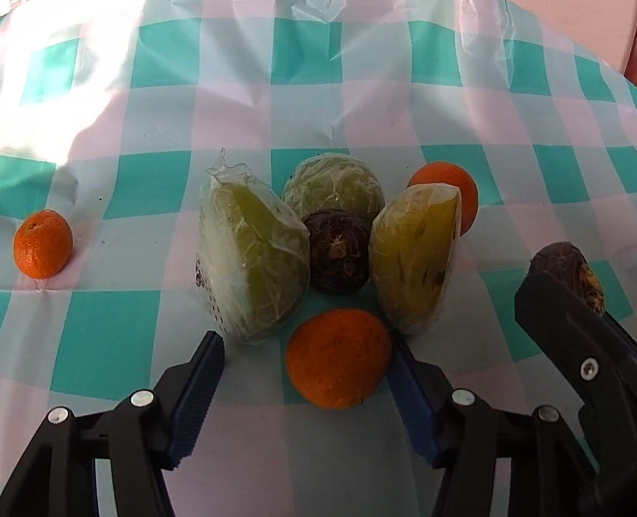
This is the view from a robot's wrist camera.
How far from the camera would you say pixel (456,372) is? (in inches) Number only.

4.9

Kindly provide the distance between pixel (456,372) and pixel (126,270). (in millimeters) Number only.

171

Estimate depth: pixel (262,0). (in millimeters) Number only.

169

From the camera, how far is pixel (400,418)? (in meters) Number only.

0.110

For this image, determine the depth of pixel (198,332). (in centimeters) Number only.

12.7

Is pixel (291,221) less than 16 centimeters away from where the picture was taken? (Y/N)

Y

